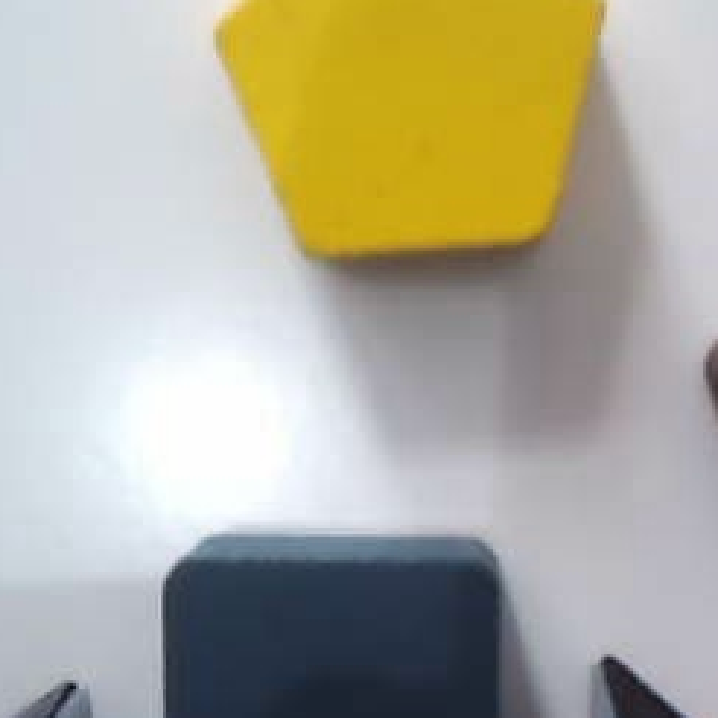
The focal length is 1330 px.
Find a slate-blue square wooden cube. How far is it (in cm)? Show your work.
Location: (331, 661)
Edges: (167, 707), (497, 707)
Span in pixels = 497 − 167 = 330 px
Physical span ≈ 3.2 cm
Depth = focal length × physical span / span in pixels = 1330 × 3.2 / 330 = 12.9 cm
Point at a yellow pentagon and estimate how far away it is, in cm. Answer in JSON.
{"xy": [410, 62], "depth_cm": 12.0}
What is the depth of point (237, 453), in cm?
14.0
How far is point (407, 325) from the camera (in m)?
0.137
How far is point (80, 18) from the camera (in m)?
0.135
